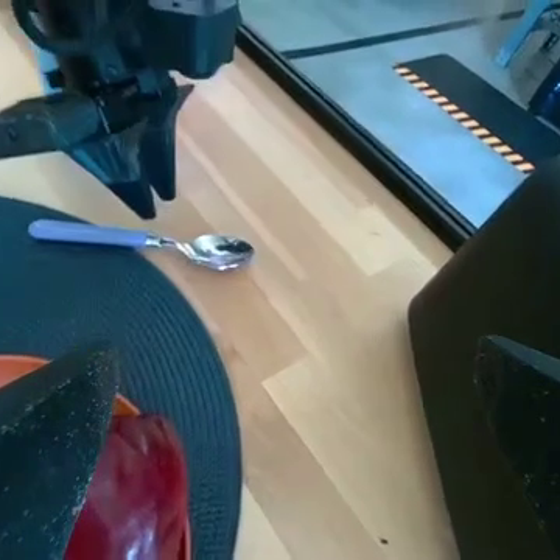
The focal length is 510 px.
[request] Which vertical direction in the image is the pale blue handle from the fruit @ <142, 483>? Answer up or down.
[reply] up
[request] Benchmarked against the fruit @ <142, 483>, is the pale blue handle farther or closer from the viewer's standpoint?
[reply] farther
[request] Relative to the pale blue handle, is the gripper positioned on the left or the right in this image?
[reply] right
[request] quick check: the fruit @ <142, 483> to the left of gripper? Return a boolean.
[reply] True
